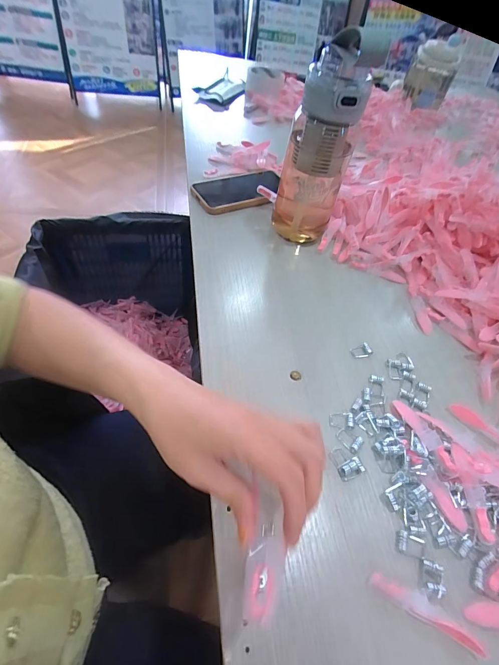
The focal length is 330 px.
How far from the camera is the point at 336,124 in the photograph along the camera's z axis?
345 millimetres

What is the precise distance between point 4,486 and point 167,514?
0.960ft

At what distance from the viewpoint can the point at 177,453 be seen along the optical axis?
0.730 ft

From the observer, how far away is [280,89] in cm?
77.4

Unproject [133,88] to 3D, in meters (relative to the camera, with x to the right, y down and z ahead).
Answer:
(-0.790, -1.656, 2.259)

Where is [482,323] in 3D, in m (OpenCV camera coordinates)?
(0.280, -0.011, 0.401)

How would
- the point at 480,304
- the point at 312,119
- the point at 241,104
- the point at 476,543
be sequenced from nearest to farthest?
the point at 476,543 < the point at 312,119 < the point at 480,304 < the point at 241,104

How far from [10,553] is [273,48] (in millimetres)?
2164

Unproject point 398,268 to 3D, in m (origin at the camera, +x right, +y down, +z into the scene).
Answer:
(0.200, -0.086, 0.447)

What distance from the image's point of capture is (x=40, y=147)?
187.9 centimetres

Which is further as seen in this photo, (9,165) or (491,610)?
(9,165)

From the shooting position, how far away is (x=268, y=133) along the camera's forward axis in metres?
0.734

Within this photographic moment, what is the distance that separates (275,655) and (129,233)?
41.11 inches

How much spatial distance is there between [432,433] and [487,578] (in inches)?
4.24

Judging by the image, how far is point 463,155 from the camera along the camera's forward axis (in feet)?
2.232

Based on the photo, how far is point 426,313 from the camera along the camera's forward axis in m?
0.415

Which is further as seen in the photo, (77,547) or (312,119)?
(312,119)

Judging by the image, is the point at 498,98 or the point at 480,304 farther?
the point at 498,98

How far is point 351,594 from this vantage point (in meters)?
0.238

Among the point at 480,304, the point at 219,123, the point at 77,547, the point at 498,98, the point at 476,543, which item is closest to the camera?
the point at 476,543

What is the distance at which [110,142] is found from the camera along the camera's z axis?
1931 millimetres

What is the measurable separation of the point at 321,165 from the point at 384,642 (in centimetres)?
43.7

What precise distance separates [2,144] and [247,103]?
1.972m
